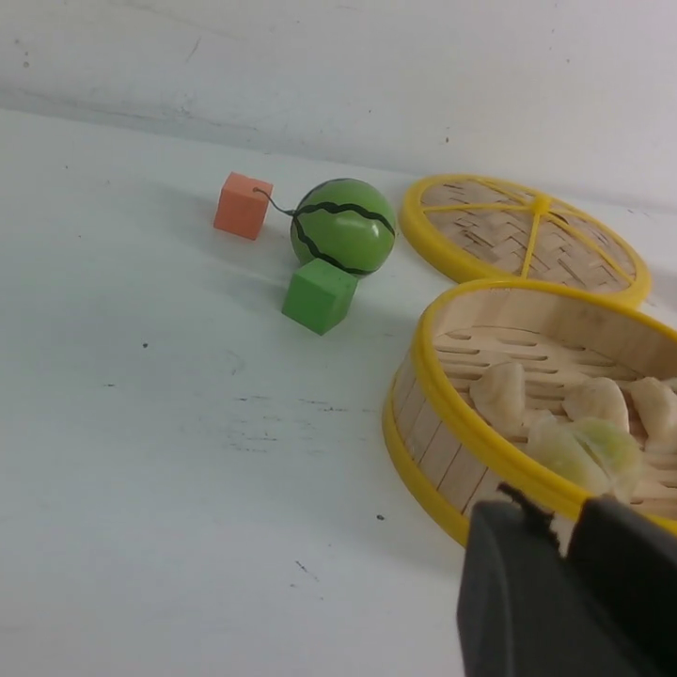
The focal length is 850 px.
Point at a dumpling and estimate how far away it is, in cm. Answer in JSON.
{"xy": [656, 402], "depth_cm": 52.0}
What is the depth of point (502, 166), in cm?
87.3
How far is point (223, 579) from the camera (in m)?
0.40
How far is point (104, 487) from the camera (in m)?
0.43
